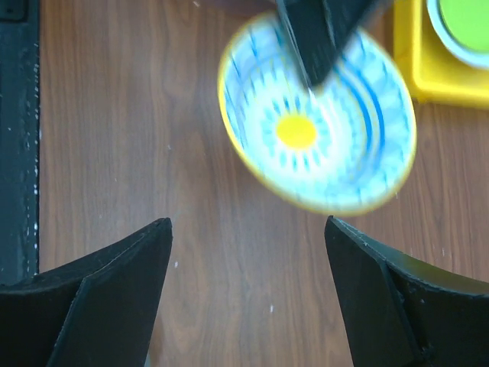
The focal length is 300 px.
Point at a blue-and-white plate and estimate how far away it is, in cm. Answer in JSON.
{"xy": [333, 148], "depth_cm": 21.4}
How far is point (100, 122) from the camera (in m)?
0.379
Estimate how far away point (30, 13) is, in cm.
37.1
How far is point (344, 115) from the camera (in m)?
0.214
